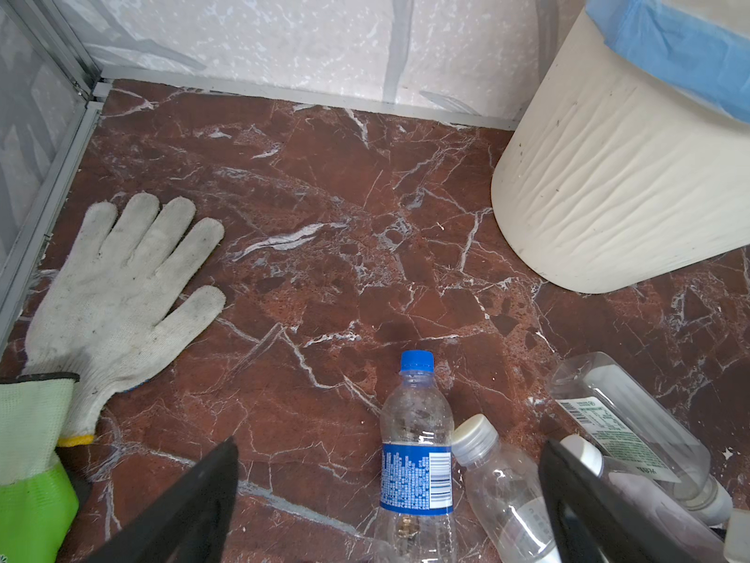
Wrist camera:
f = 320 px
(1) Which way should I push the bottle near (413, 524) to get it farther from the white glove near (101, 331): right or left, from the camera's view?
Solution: right
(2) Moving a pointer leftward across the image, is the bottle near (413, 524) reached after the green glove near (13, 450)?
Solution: no
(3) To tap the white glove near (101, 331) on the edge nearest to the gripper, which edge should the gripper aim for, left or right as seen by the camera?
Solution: right
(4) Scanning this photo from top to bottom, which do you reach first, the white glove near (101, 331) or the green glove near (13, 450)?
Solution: the white glove
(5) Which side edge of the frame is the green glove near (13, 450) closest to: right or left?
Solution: left
